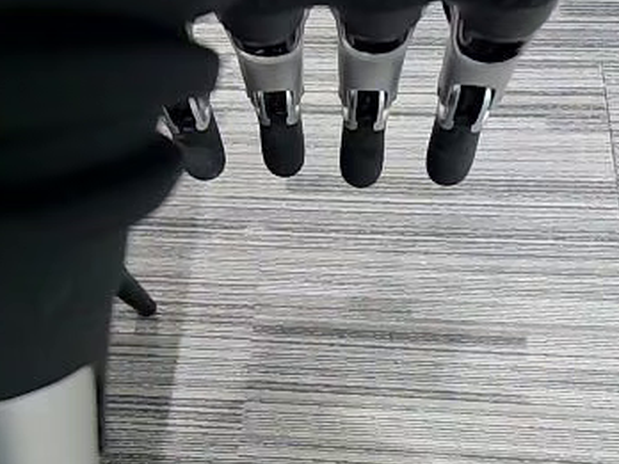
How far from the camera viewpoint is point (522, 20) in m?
0.110

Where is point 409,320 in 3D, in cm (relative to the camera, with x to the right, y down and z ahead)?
(11.9, 10.5, 65.0)

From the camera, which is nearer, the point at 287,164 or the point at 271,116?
the point at 271,116

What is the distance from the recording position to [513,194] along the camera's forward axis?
715mm

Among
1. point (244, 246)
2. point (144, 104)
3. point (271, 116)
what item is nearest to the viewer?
point (144, 104)

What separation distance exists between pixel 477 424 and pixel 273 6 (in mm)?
590

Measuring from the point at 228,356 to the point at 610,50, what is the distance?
2.168ft

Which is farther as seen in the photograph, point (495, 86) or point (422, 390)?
point (422, 390)

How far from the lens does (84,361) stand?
0.073 metres

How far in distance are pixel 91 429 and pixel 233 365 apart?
584 mm

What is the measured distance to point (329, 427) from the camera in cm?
60.2

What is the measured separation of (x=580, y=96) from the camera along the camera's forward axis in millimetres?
773

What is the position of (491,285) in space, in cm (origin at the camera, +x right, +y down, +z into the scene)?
(21.8, 6.4, 66.2)

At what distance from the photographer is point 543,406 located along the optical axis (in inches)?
23.37

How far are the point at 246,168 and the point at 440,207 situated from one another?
0.260 meters

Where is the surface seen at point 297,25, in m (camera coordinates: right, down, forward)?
(-0.003, -0.049, 0.143)

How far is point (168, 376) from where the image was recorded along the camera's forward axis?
0.646 metres

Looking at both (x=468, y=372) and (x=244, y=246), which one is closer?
(x=468, y=372)

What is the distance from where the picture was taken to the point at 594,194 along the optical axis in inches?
27.79

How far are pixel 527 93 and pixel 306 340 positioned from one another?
0.451 metres

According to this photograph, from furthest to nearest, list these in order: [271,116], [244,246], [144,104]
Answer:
[244,246]
[271,116]
[144,104]

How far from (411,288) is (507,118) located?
0.908ft

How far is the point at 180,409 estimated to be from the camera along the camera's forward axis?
2.055 feet
